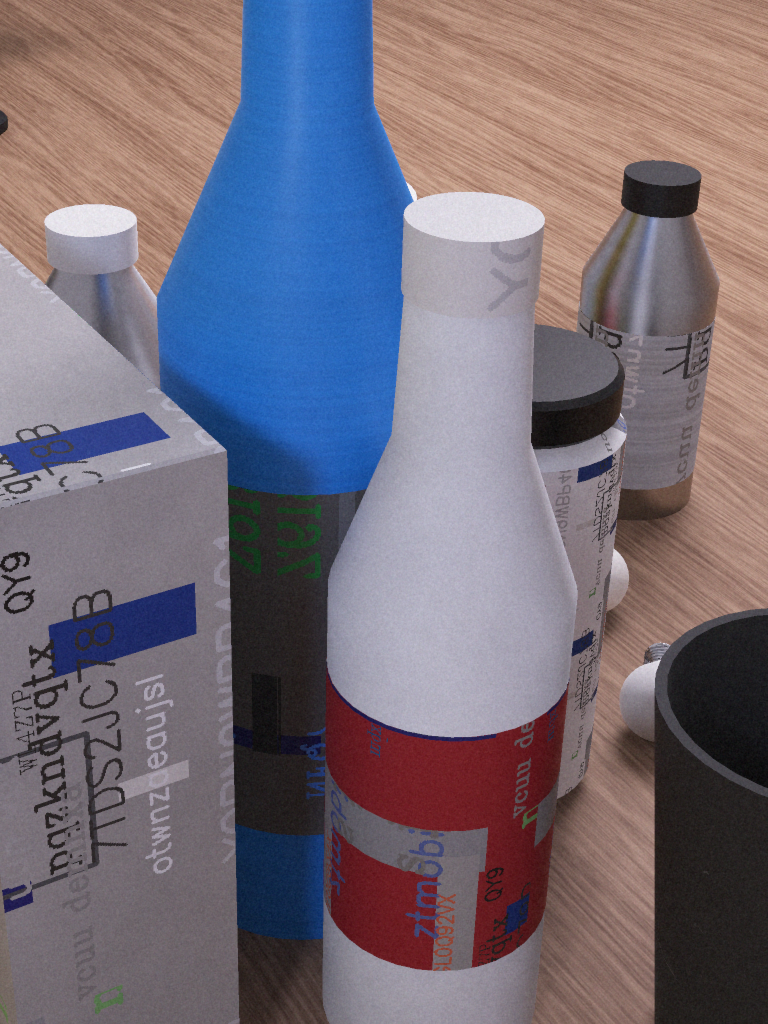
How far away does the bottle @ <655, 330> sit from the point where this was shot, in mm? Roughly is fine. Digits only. 660
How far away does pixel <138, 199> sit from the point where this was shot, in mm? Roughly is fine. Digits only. 1018
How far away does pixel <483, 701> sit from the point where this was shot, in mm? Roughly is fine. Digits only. 385
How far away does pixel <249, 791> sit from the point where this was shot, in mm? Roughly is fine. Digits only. 465
